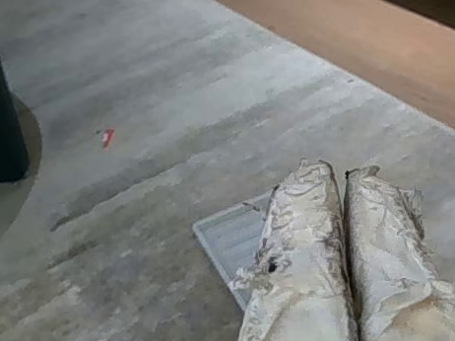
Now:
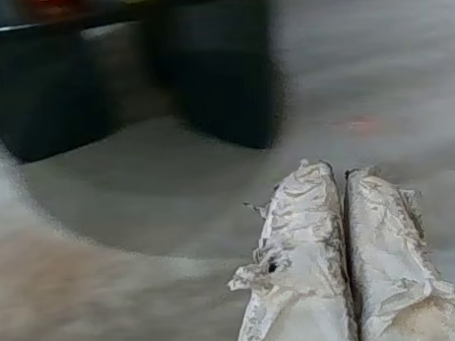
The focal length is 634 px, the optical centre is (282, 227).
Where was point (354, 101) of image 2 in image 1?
[97, 117]
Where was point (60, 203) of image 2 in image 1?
out of view
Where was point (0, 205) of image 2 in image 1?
out of view
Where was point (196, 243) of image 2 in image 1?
out of view
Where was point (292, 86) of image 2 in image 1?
[34, 117]
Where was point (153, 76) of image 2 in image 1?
out of view
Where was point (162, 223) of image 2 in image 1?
out of view
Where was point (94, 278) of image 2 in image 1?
out of view
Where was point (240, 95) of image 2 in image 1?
out of view
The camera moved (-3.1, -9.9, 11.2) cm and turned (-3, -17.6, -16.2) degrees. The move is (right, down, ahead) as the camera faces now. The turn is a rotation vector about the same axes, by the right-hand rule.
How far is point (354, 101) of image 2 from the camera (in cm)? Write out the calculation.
Match in image 1: (97, 117)
Lens distortion: small
With the camera's turn undone = (97, 117) rotated by (3, 17.6, 16.2) degrees = (335, 67)
Disparity in y = 67 − 101 = -34 px
Pixels from centre = 67 − 227 = -160 px
Depth = (focal length × move down − pixels from centre × move ahead) ÷ disparity = (634 × (-9.9) − (-160) × 11.2) ÷ (-34) = (-6276.6 − (-1792)) ÷ (-34) = -4484.6 ÷ (-34) = 131.9 cm
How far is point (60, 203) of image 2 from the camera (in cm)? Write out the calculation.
Match in image 1: out of view, so can't triangulate
Estimated depth ≈ 120.7 cm
